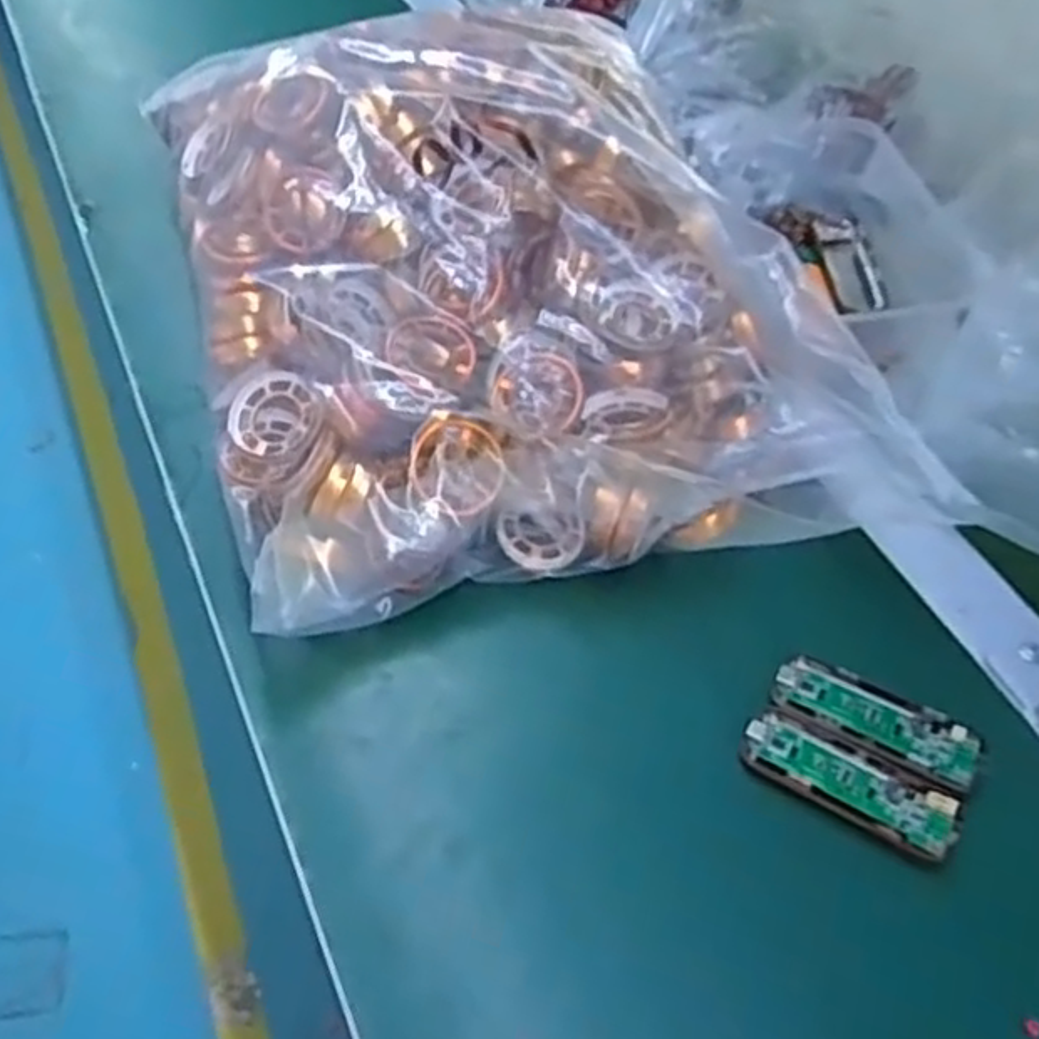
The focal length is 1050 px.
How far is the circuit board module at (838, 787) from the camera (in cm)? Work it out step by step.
Endpoints: (743, 735), (958, 840)
Real size: about 9.5 cm
Apparent size = sqrt((958 - 743)^2 + (840 - 735)^2) = 239 px
Depth = focal length * real size / apparent size = 1050 * 9.5 / 239 = 41.7 cm
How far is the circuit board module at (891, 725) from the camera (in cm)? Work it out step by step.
Endpoints: (778, 669), (979, 770)
Real size: about 9.3 cm
Apparent size = sqrt((979 - 778)^2 + (770 - 669)^2) = 225 px
Depth = focal length * real size / apparent size = 1050 * 9.3 / 225 = 43.4 cm
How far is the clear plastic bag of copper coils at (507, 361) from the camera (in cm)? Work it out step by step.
Endpoints: (252, 625), (969, 495)
Real size: about 37.4 cm
Apparent size = sqrt((969 - 252)^2 + (625 - 495)^2) = 729 px
Depth = focal length * real size / apparent size = 1050 * 37.4 / 729 = 53.9 cm
